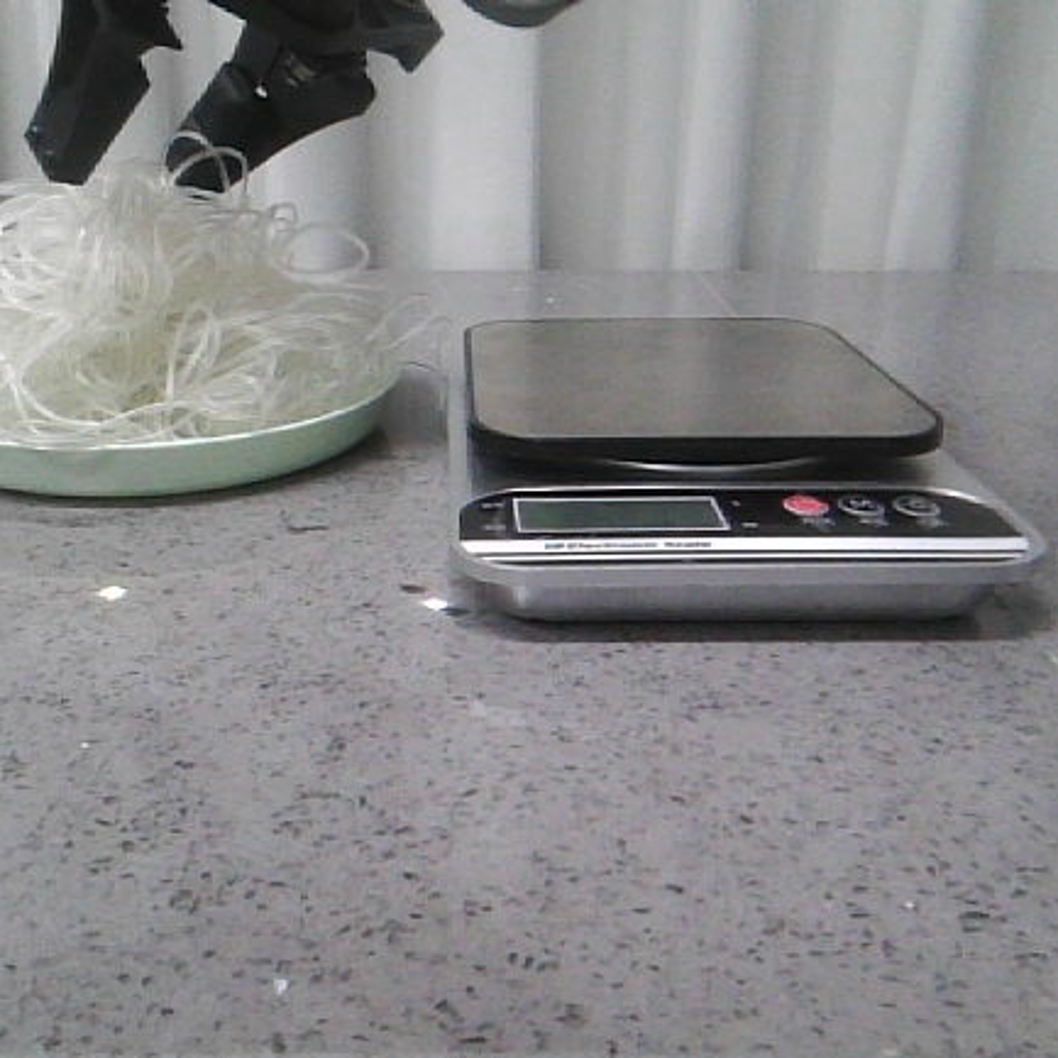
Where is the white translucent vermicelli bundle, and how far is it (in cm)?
(116, 304), 77.3 cm
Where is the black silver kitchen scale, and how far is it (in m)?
(763, 470), 0.342 m
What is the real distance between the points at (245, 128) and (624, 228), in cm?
45.9
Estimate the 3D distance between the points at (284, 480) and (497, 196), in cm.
41.3
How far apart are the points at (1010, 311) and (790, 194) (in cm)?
18.1
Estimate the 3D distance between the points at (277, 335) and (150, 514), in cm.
7.1
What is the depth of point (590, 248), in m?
0.83
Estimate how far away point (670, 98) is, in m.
0.77
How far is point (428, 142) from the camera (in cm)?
76.7
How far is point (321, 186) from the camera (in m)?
0.75
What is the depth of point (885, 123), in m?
0.78
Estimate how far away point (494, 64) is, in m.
0.72
